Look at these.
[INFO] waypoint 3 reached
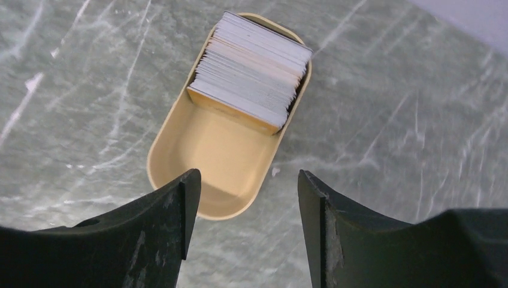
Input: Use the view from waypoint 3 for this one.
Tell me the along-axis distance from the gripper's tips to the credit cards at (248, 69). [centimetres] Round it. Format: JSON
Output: {"value_cm": 11}
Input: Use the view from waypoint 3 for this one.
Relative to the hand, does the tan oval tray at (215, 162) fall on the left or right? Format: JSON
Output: {"value": "left"}
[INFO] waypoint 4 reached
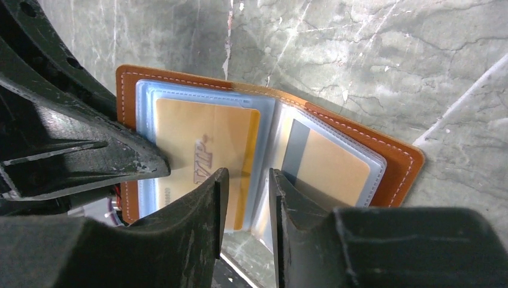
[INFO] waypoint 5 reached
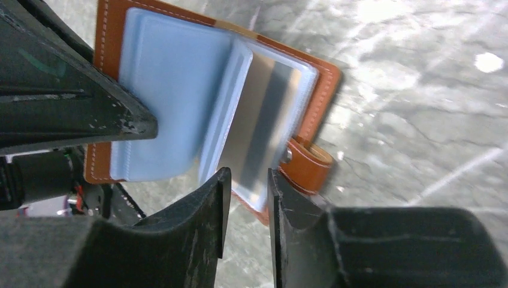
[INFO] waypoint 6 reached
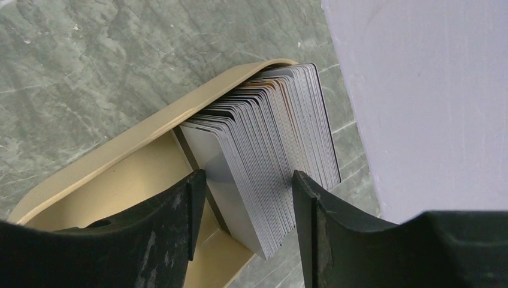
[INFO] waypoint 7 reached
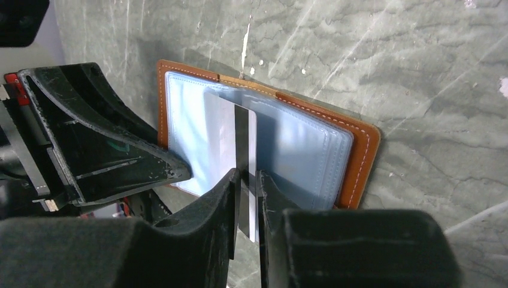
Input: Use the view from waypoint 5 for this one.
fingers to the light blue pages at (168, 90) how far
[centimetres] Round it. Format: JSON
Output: {"value_cm": 6}
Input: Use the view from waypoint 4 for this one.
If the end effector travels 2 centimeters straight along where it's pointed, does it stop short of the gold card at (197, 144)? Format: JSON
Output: {"value": false}
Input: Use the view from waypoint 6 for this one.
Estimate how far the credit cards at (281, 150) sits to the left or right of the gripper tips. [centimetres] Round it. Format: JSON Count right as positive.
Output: {"right_cm": 2}
